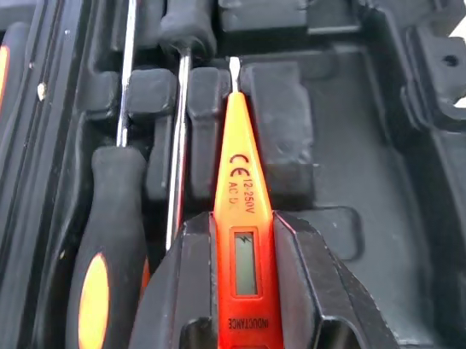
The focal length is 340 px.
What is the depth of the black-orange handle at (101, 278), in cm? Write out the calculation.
Real span ≈ 2.1 cm
Edges: (73, 273), (141, 285)
Apparent span = √((141 − 73)² + (285 − 273)²) = 69 px
Depth = focal length × real span ÷ apparent span = 340 × 2.1 ÷ 69 = 10.3 cm
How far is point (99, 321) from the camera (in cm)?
9.2
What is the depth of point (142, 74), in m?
0.123
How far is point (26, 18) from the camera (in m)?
0.140
